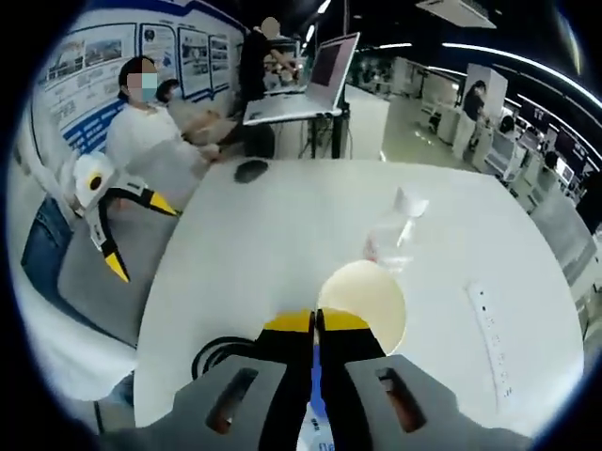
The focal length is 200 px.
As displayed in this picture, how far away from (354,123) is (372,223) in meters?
1.724

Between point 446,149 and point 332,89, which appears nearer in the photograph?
point 332,89

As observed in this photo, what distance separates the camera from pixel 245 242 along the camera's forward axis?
0.345m

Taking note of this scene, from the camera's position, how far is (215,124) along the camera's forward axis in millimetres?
1383

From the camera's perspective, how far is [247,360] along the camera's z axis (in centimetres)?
5.3

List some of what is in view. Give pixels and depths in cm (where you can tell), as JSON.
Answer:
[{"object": "coiled black cable", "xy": [219, 356]}, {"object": "white power strip", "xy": [489, 341]}, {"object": "cup", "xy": [363, 303], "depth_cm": 13.0}, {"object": "laptop", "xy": [330, 74], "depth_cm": 48.4}, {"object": "clear water bottle", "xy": [394, 235]}, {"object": "dark mouse", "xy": [251, 170], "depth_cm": 49.5}]

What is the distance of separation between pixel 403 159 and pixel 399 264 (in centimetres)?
266.5

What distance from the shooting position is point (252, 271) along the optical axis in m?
0.303

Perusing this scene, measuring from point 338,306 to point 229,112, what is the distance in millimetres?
4581

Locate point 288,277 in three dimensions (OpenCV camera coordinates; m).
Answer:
(-0.037, 0.090, 0.298)

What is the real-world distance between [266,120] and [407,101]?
208.79 inches

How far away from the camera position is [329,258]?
0.327 meters

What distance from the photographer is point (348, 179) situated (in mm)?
505

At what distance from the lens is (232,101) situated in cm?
365.1

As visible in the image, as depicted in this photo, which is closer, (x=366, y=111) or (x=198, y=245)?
(x=198, y=245)

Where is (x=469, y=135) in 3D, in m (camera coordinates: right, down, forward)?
(2.648, -1.411, 2.343)

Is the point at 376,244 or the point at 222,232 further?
the point at 222,232

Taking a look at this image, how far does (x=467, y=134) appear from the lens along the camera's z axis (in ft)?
7.707
